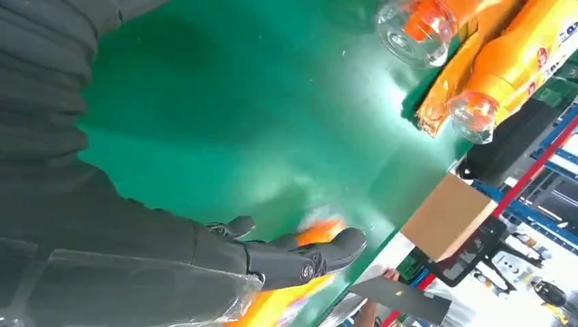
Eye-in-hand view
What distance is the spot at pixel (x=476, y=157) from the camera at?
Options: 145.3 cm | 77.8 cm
77.8 cm
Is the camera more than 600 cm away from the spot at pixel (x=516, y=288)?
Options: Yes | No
No
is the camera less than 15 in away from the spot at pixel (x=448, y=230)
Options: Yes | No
No
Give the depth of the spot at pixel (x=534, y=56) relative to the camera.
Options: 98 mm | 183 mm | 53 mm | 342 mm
342 mm
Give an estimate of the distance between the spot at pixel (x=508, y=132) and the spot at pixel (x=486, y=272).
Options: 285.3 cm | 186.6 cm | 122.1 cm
285.3 cm
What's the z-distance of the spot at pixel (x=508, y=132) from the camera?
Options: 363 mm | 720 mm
720 mm
